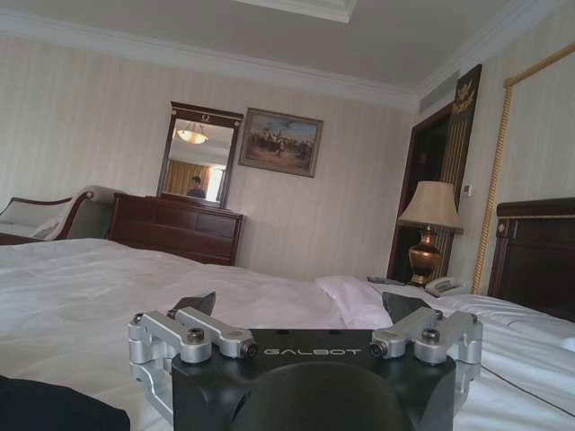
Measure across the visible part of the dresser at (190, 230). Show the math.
Physical span ≈ 115.2 cm
Opposite edges: (114, 213), (239, 241)
Span in the image = √((239 - 114)² + (241 - 213)²) = 128 px
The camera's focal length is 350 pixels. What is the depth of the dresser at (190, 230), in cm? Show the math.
Depth = focal length × physical span / span in the image = 350 × 115.2 / 128 = 315.0 cm
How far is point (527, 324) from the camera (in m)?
1.213
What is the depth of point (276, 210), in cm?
368.0
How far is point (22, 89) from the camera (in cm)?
357.1
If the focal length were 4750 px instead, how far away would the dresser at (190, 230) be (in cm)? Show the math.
Depth = focal length × physical span / span in the image = 4750 × 115.2 / 128 = 4275.0 cm
